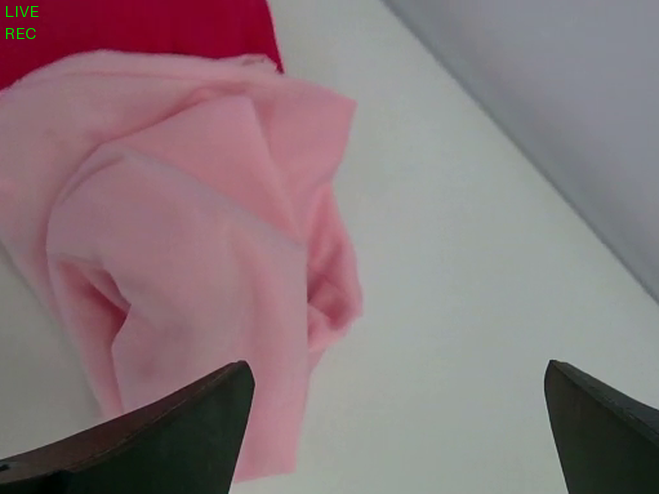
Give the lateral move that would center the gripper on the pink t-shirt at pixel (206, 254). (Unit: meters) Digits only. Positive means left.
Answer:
0.092
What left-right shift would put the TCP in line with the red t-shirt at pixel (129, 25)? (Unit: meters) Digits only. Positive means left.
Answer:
0.144
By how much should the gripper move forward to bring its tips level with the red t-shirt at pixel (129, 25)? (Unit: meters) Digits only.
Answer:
0.206
